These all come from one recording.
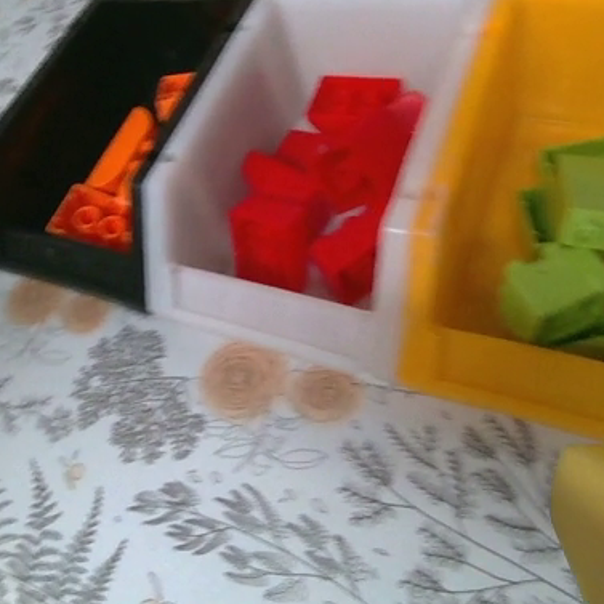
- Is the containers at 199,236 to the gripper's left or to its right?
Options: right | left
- left
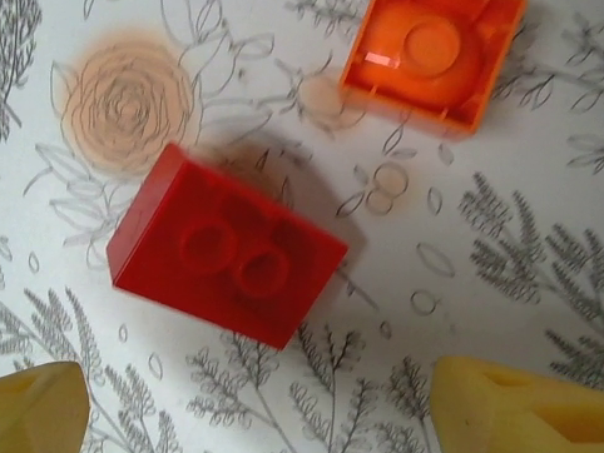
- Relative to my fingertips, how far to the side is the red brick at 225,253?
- Left: 0.7 centimeters
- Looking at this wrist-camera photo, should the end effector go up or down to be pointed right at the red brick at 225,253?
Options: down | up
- up
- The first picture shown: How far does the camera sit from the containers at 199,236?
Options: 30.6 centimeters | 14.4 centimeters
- 30.6 centimeters
